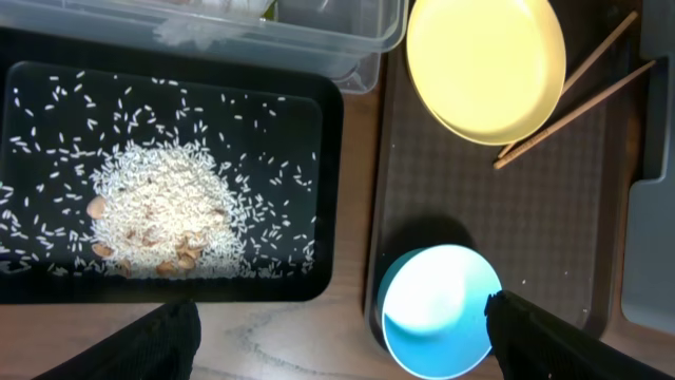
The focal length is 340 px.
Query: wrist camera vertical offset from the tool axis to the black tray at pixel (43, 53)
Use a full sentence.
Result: To bring the jaws onto the black tray at pixel (43, 53) vertically in the wrist view, the gripper should travel 5.3 cm up.
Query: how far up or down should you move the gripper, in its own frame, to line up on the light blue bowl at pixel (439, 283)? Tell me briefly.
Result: It's 16.3 cm down in the gripper's frame.
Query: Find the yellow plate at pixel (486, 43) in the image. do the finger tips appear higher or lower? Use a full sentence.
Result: The finger tips are lower in the image.
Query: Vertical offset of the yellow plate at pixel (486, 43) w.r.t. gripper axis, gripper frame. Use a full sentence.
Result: In the eye-in-hand camera, the up/down gap between the gripper's aim and the yellow plate at pixel (486, 43) is 5.3 cm up.
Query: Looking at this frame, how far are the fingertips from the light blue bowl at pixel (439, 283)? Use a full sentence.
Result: The gap between the jaw tips and the light blue bowl at pixel (439, 283) is about 27.5 cm.
